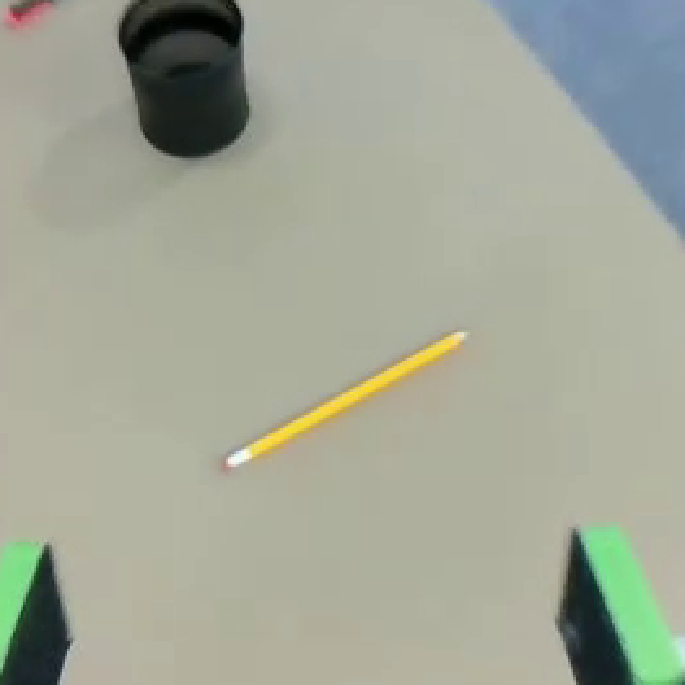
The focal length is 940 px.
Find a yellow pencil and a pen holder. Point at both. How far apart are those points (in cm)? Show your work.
Yellow pencil: pixel (450, 343), depth ≈ 60.4 cm
Pen holder: pixel (180, 27), depth ≈ 63.1 cm
Offset in the image plane ≈ 28.2 cm
Depth offset = 63.1 - 60.4 = 2.7 cm
Total distance = sqrt(offset in the image plane^2 + depth offset^2) = sqrt(28.2^2 + 2.7^2) = 28.3 cm
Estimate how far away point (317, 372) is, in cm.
60.0
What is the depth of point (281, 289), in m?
0.622
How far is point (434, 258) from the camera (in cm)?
62.9
